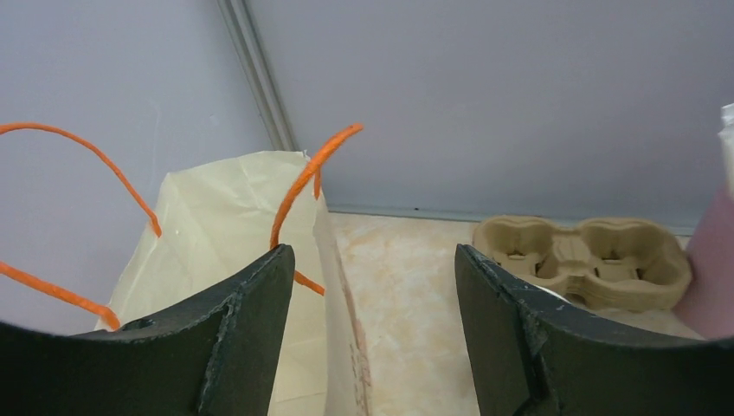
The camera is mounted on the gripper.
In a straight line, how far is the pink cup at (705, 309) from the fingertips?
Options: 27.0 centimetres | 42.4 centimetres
42.4 centimetres
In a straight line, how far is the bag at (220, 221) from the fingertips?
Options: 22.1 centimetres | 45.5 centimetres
22.1 centimetres
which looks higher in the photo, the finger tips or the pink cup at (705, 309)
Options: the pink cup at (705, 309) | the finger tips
the finger tips
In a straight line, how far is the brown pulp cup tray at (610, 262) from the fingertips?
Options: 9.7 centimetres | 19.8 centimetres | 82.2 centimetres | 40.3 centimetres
40.3 centimetres
